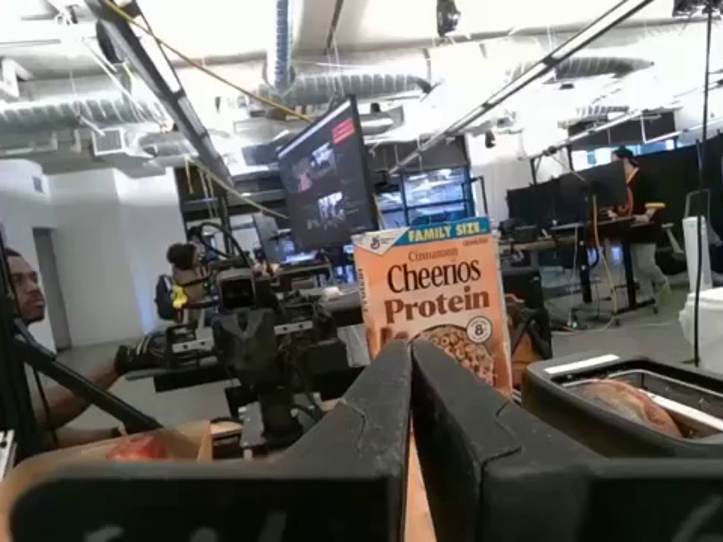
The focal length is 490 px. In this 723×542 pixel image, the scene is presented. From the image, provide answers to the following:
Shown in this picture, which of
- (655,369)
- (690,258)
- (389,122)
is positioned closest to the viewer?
(655,369)

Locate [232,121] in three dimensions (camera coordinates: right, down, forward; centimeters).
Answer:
(-121.4, -141.4, 463.9)

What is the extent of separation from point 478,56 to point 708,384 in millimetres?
4592

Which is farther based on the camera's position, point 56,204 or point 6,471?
point 56,204

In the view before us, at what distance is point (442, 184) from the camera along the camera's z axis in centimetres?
522.1

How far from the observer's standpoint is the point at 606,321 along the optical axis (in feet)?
14.10

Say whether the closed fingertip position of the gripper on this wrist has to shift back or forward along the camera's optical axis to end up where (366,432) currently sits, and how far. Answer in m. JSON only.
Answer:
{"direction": "back", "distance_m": 0.044}

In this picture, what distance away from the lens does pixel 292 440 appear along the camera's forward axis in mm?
744

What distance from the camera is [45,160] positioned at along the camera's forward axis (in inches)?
195.55

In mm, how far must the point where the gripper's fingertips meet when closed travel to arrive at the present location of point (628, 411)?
307

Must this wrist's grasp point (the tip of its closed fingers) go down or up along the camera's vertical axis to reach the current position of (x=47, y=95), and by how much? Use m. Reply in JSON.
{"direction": "up", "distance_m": 1.369}

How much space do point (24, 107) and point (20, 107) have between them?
3.3 centimetres

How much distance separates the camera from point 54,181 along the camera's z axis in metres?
4.99

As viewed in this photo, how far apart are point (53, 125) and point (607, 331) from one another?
4911 mm

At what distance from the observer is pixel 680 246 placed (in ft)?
14.30

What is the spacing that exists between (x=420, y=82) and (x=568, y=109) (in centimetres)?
185.5

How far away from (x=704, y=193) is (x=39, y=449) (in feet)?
16.51

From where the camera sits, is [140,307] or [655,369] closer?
[655,369]

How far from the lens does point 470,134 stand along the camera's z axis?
205.26 inches

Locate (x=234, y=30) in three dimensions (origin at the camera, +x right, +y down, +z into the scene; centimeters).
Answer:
(-92.7, -175.3, 357.9)

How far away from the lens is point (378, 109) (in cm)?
489.6

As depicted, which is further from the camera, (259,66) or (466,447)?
(259,66)

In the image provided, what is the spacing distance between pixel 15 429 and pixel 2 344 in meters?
0.12

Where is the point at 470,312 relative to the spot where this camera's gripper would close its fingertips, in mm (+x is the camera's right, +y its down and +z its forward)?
(153, 44, 630)

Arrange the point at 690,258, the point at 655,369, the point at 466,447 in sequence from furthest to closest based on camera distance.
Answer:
the point at 690,258, the point at 655,369, the point at 466,447

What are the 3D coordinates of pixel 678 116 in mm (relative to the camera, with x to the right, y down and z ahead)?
(3350, -1629, 5109)

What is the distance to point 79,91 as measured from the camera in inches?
149.22
